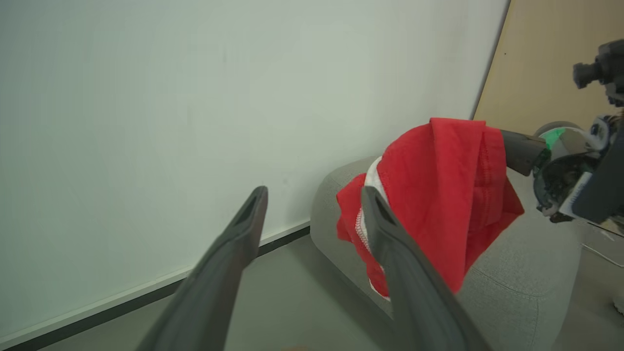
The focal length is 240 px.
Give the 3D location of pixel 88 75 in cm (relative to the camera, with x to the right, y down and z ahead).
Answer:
(-38.2, -18.7, 37.6)

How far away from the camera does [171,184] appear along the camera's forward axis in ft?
1.74

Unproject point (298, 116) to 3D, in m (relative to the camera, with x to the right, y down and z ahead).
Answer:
(-0.045, -0.199, 0.676)

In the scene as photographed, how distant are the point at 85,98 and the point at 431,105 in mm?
1217

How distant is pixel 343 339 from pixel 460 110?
4.402 ft

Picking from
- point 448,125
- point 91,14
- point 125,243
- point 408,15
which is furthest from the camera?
point 408,15

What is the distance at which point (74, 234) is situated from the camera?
44.5cm

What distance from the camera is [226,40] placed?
487mm

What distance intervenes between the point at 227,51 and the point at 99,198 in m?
0.40

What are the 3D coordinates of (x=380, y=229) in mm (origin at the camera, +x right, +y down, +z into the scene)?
(26, 17, 93)

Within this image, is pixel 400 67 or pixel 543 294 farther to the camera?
pixel 400 67

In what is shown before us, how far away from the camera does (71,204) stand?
1.397ft

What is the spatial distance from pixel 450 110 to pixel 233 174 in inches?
46.89

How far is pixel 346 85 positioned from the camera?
2.427 ft

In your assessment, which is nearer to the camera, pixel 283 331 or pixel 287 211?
pixel 283 331

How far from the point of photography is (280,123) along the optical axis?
64.9cm

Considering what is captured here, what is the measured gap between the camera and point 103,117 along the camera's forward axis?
410 millimetres

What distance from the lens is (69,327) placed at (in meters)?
0.49

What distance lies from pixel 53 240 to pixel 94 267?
10.1cm

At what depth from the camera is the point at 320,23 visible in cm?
60.0

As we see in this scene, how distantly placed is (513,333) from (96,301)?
834 mm

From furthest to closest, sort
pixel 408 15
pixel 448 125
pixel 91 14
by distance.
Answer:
pixel 408 15 → pixel 91 14 → pixel 448 125
